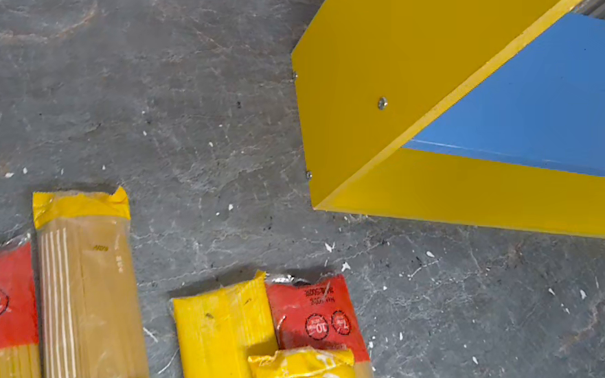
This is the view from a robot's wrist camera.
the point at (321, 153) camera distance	0.508 m.
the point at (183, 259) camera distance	0.425 m.
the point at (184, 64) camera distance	0.512 m.
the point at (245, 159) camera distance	0.500 m.
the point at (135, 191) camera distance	0.426 m.
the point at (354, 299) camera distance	0.496 m.
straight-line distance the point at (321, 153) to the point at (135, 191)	0.200 m.
